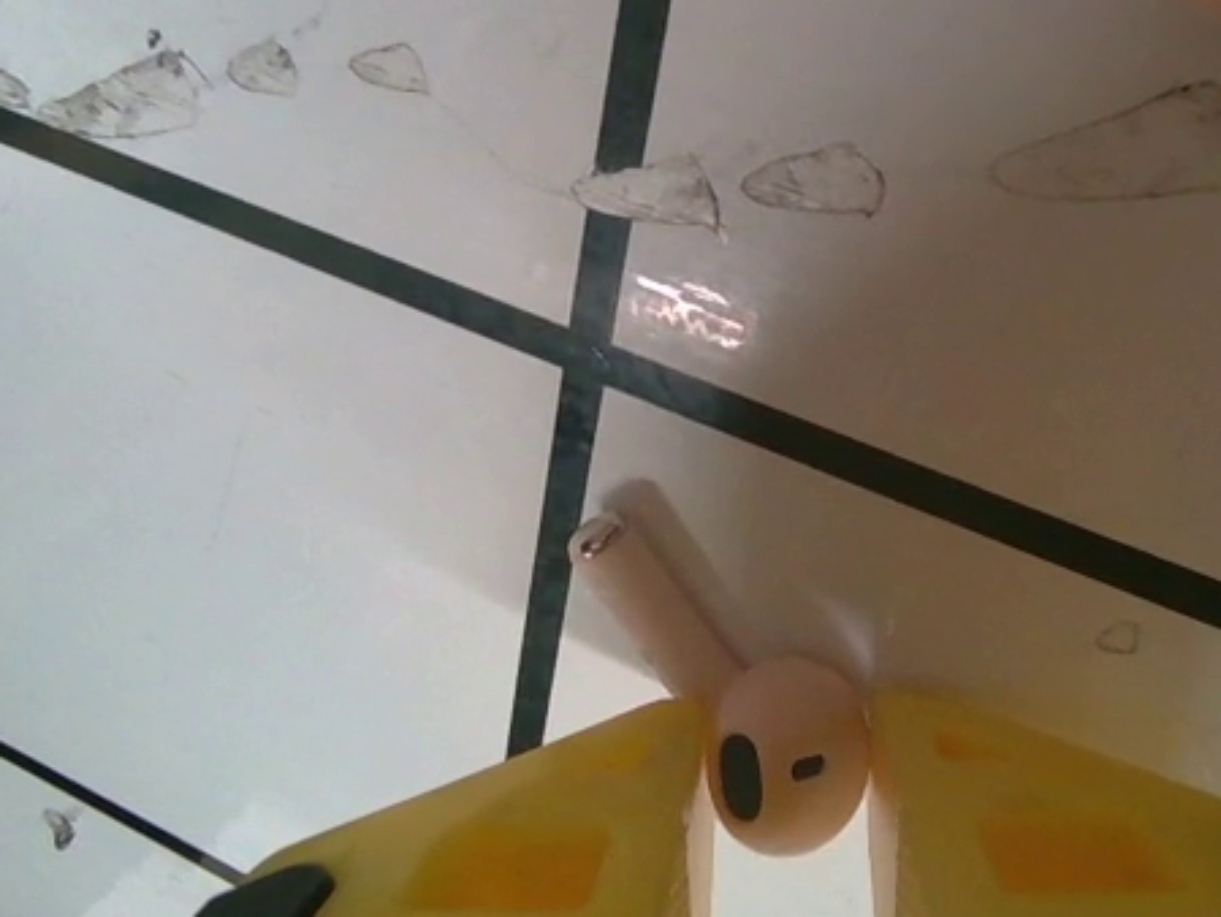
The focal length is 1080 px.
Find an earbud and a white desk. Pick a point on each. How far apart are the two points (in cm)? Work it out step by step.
Earbud: pixel (788, 758), depth ~ 8.9 cm
White desk: pixel (250, 400), depth ~ 10.6 cm
Offset in the image plane ~ 6.1 cm
Depth offset = 10.6 - 8.9 = 1.7 cm
Total distance = sqrt(offset in the image plane**2 + depth offset**2) = sqrt(6.1**2 + 1.7**2) = 6.3 cm
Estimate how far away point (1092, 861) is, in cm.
7.0
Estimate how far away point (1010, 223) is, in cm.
7.3
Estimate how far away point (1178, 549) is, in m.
0.079
